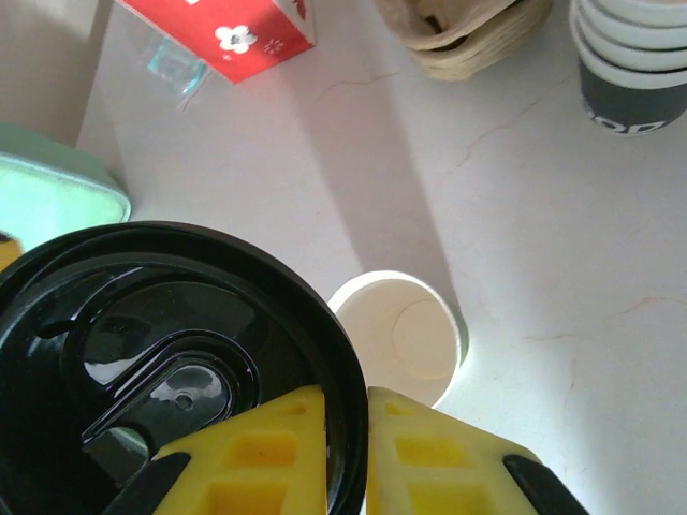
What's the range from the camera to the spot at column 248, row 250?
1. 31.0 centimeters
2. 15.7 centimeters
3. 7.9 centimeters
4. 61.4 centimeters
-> 3
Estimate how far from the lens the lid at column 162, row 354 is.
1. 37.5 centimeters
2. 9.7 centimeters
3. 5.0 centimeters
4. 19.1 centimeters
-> 2
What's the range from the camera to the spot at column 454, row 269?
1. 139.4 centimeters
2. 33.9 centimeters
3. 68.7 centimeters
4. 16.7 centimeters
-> 2
